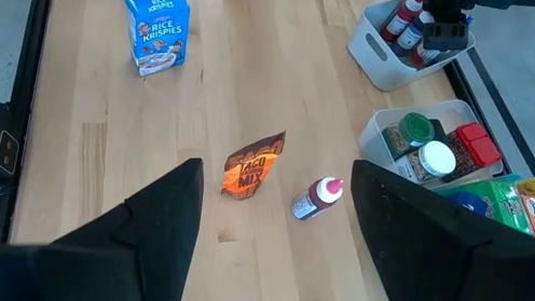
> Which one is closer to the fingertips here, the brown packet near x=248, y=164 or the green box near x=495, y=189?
The brown packet.
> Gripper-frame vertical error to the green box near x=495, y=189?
Down: 17.7 centimeters.
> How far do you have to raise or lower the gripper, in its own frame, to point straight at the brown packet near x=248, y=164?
Down: 14.4 centimeters.
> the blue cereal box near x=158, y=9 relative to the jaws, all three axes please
Left: 12.5 centimeters, then up: 2.6 centimeters, then forward: 36.2 centimeters.
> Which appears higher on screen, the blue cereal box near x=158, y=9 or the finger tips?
The blue cereal box near x=158, y=9.
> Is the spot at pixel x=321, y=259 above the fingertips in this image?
No.
